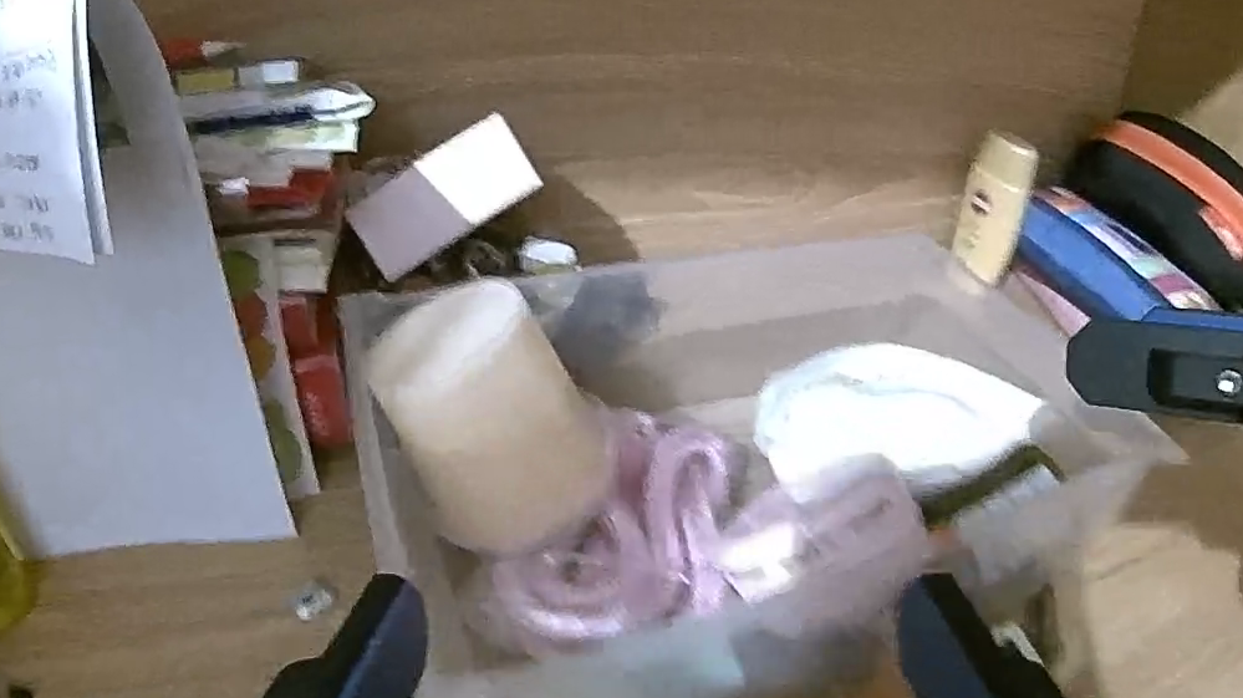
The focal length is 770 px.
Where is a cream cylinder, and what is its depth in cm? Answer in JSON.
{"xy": [490, 429], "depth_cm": 21.2}
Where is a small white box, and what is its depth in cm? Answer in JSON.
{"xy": [447, 193], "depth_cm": 27.7}
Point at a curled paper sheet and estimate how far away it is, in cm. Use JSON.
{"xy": [80, 330], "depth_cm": 19.2}
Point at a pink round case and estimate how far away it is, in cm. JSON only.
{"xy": [826, 541], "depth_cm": 20.8}
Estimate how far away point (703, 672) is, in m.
0.182
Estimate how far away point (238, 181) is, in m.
0.192
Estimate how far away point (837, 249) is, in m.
0.323
